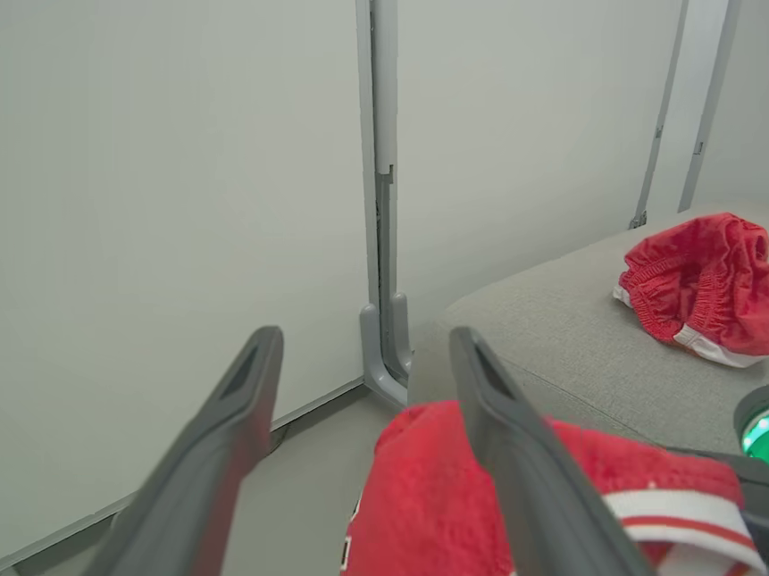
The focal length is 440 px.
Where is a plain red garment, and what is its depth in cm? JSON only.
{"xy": [707, 285], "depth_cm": 44.9}
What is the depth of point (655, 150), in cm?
134.6
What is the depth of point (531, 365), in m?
0.494
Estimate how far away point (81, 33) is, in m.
0.453
